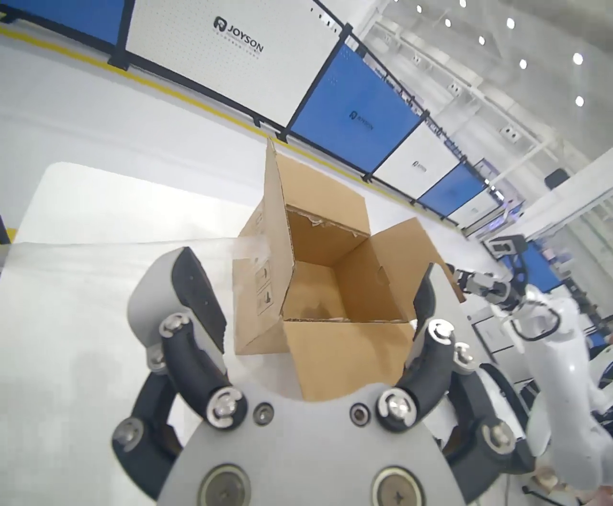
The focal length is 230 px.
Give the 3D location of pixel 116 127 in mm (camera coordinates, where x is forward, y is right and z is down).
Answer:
(1327, -1211, -771)

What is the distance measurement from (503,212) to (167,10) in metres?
6.58

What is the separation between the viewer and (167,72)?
1769 mm

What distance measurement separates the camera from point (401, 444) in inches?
2.16

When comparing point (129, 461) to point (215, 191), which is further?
point (215, 191)

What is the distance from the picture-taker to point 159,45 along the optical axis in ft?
5.29

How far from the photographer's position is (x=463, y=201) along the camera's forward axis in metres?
4.58

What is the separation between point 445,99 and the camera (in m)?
5.36

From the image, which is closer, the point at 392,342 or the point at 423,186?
the point at 392,342

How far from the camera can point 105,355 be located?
0.29m

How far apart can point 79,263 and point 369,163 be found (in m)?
3.33

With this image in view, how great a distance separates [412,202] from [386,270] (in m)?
4.21

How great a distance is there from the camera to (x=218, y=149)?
5.882 feet

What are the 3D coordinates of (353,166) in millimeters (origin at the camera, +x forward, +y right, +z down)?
(3168, 562, -1198)

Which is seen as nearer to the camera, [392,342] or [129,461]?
[129,461]

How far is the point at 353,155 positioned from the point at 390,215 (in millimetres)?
974

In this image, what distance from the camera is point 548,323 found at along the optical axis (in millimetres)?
433

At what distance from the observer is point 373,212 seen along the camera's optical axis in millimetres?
2932

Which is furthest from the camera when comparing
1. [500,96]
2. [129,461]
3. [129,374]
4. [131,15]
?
[500,96]

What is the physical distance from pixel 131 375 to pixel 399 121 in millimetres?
3288

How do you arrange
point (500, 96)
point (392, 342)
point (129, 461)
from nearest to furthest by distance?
1. point (129, 461)
2. point (392, 342)
3. point (500, 96)

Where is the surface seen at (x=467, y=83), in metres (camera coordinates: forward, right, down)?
(5.091, 3.637, -4.025)

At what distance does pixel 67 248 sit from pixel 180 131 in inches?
66.85
